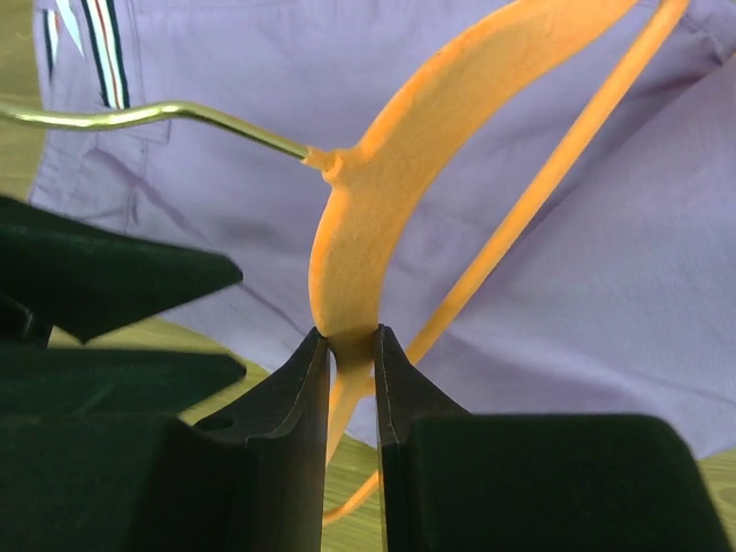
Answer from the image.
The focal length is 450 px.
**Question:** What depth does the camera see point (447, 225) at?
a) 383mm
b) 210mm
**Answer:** b

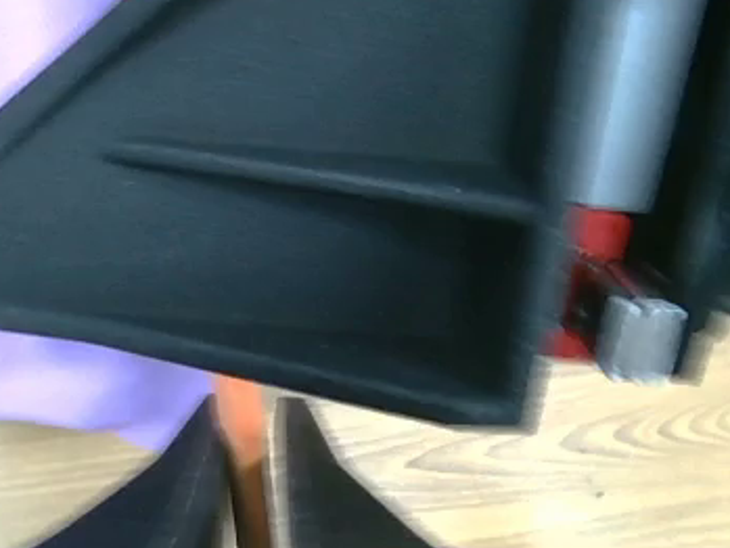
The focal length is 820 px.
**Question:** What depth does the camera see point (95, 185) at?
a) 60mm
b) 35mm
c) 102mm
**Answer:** c

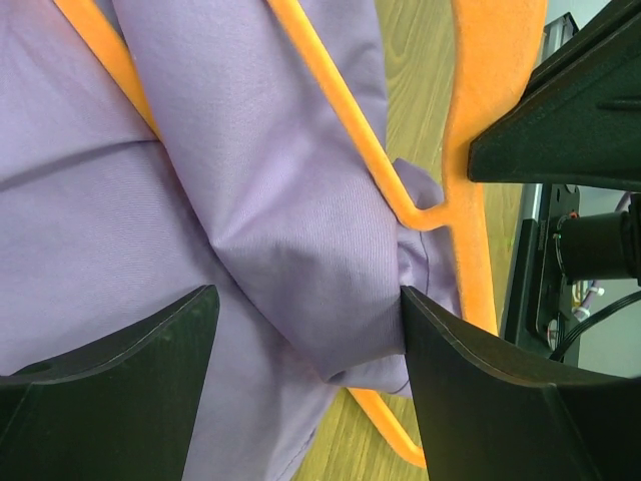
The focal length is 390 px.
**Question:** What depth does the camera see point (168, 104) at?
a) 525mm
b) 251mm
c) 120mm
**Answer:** c

